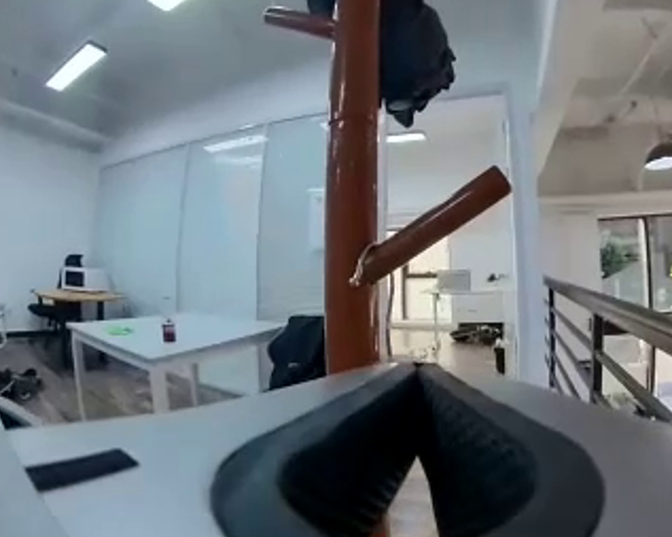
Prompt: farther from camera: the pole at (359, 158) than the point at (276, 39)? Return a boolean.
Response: false

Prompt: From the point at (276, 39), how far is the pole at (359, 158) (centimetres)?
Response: 332.5 cm

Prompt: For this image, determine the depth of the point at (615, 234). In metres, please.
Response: 3.705 m

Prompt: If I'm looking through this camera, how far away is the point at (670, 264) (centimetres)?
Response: 323.8 cm

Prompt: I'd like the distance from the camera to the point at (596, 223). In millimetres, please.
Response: 3725 mm

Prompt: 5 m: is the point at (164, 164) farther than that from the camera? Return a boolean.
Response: false

